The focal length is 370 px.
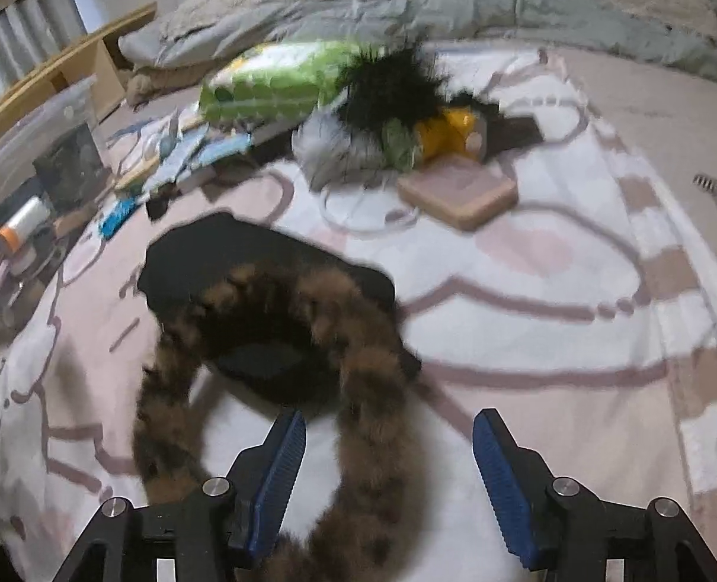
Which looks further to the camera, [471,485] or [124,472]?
[124,472]

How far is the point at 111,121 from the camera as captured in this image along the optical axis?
2.740 ft

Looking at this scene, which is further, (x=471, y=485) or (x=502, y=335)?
(x=502, y=335)

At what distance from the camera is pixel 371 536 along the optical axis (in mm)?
103

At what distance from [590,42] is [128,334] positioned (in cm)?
85.6

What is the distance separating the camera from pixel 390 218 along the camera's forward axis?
259 mm

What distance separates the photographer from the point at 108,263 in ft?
1.08

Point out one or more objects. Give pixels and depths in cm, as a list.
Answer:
- brown leopard-print furry headband [364, 407]: 12.5 cm
- patterned cloth [536, 283]: 19.4 cm
- black sleep mask [206, 249]: 24.0 cm

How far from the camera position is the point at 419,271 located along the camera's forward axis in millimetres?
220

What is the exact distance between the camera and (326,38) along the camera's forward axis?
2.117ft

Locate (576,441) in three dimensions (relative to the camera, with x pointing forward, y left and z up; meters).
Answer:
(0.133, -0.098, -0.067)

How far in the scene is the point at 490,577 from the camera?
0.11m

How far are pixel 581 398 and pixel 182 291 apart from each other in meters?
0.24

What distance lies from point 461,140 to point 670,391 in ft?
0.76

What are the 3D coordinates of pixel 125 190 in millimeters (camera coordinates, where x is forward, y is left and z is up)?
(428, 332, 147)

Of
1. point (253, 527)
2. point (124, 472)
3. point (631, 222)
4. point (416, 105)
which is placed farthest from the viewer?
point (416, 105)

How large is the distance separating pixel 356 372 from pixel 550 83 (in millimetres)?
394

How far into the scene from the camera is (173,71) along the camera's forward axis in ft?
2.46
